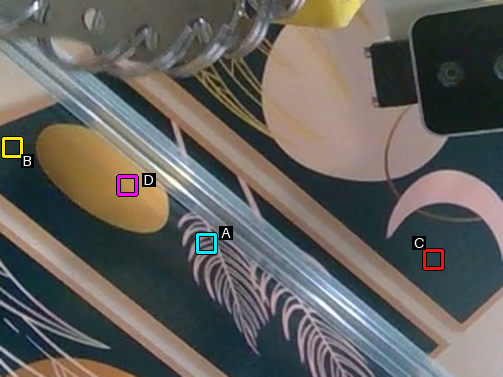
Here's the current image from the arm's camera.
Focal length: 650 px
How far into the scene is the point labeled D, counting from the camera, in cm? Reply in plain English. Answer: Somewhere near 83cm.
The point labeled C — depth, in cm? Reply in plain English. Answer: About 86cm.
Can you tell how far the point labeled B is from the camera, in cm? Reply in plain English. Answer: 74cm or so.
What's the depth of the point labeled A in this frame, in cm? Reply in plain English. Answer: Approximately 84cm.
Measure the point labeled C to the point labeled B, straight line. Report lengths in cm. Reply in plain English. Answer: Around 53cm.
